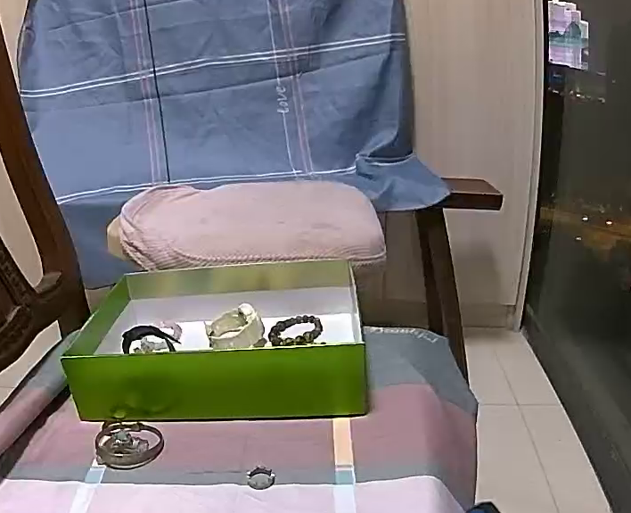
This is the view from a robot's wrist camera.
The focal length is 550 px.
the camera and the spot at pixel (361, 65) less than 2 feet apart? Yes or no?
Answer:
No.
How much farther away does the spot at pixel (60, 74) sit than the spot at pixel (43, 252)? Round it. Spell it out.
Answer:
Two feet.
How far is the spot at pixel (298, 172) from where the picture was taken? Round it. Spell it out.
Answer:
Four feet.
